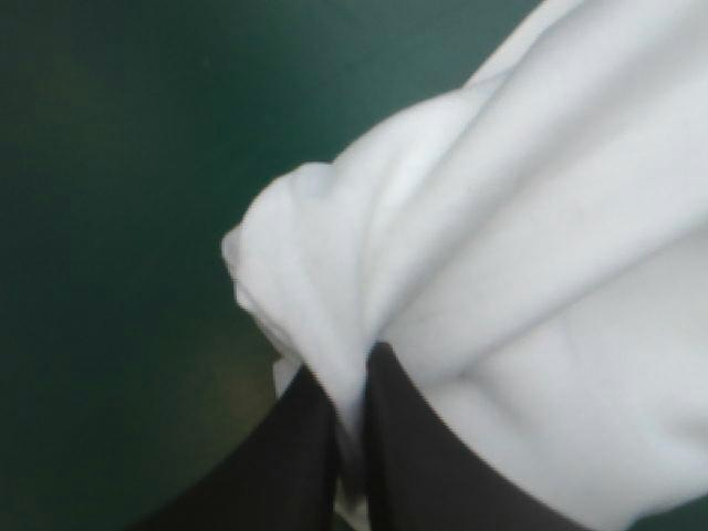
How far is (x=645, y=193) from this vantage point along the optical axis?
0.431 feet

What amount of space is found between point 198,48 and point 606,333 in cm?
14.2

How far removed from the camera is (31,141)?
180mm

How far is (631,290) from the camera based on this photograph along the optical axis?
0.14 m

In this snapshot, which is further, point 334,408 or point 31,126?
point 31,126

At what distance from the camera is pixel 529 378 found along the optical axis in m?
0.14

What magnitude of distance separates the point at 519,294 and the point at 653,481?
5.8cm

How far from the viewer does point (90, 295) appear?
178 millimetres

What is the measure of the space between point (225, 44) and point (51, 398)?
0.420ft

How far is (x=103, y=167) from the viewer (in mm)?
176

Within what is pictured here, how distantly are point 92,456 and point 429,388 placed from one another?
0.12 meters

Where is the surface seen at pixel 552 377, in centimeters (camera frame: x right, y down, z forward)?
(5.1, 3.5, 13.8)

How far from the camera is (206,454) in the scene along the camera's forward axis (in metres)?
0.17

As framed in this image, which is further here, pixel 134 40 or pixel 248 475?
pixel 134 40

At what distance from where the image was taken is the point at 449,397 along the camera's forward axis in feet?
0.47

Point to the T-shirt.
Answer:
(520, 245)

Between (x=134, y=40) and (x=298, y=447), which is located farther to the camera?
(x=134, y=40)

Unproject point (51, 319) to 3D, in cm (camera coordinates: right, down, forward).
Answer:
(-9.7, 2.6, 18.1)
